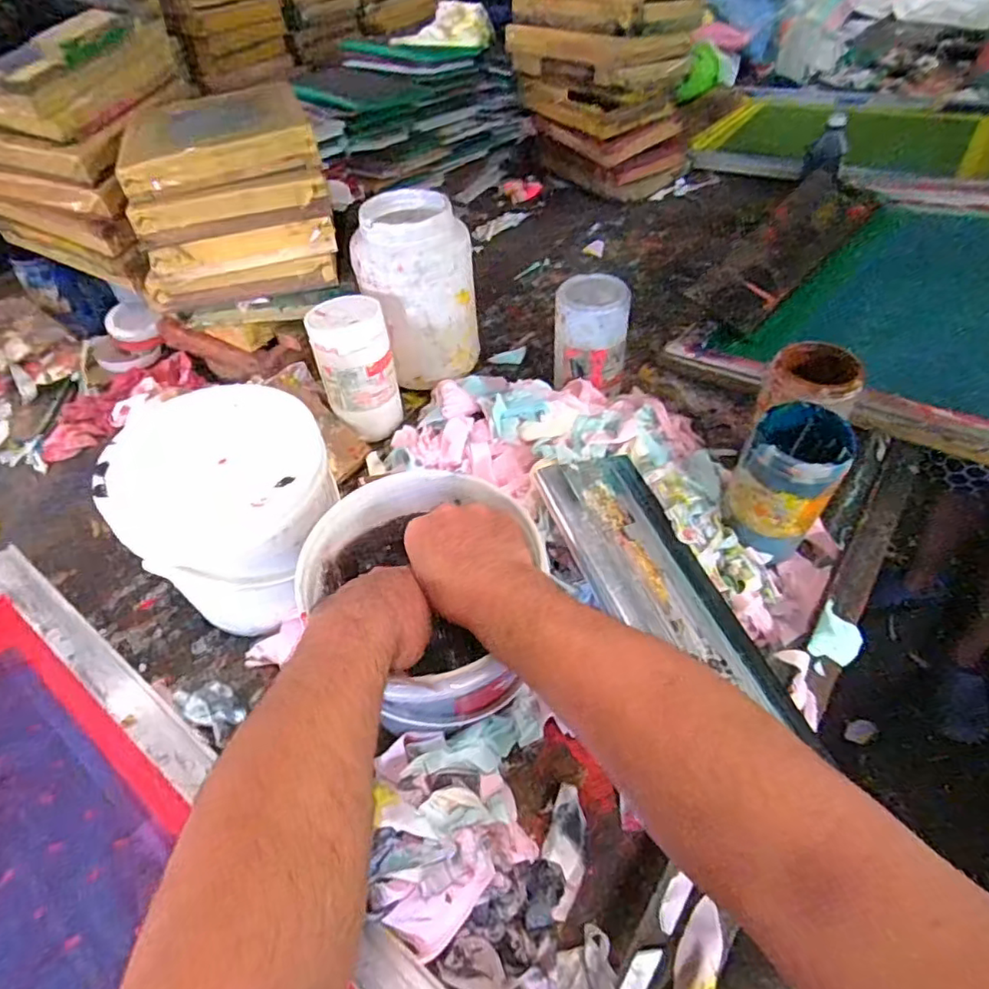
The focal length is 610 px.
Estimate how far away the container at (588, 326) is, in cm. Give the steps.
Opposite edges: (612, 275), (599, 391)
Real size ≈ 15.7 cm
Size in the image = √((612 - 599)² + (391 - 275)²) = 117 px
Depth = focal length × real size / size in the image = 610 × 15.7 / 117 = 81.9 cm
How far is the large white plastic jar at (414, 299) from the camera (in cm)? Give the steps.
Opposite edges: (391, 191), (454, 378)
Real size ≈ 27.2 cm
Size in the image = √((454 - 391)² + (378 - 191)²) = 197 px
Depth = focal length × real size / size in the image = 610 × 27.2 / 197 = 84.2 cm
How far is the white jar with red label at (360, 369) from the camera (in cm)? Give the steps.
Opposite edges: (338, 297), (377, 442)
Real size ≈ 19.5 cm
Size in the image = √((377 - 338)² + (442 - 297)²) = 150 px
Depth = focal length × real size / size in the image = 610 × 19.5 / 150 = 79.3 cm
